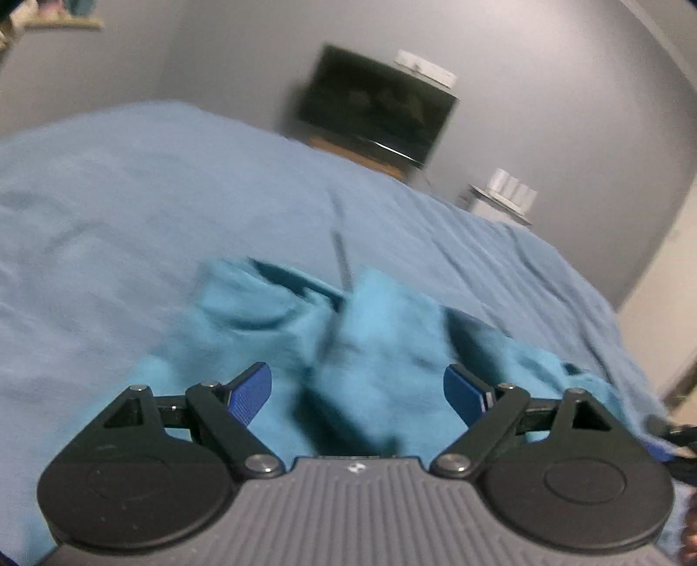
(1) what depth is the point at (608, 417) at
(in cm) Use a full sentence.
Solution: From where the picture was taken, the point at (608, 417) is about 6.7 cm away.
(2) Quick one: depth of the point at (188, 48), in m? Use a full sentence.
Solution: The camera is separated from the point at (188, 48) by 1.501 m.
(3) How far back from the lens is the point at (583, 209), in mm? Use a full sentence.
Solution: Along the camera's viewing axis, the point at (583, 209) is 1858 mm out.
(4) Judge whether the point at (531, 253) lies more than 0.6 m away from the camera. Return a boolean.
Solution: True
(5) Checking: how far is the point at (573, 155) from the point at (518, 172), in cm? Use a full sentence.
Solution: The 3D distance between the point at (573, 155) and the point at (518, 172) comes to 48.3 cm.
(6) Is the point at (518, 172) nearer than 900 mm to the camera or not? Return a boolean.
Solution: False
